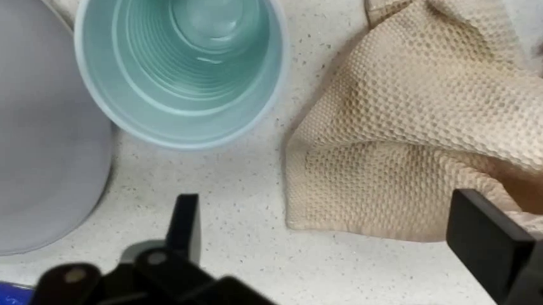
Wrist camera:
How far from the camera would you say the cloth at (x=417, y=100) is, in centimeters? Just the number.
29.3
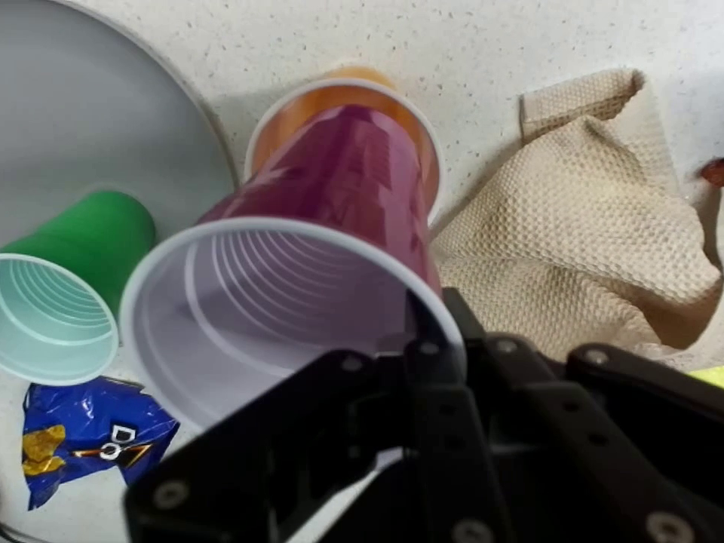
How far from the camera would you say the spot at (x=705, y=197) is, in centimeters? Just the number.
36.9
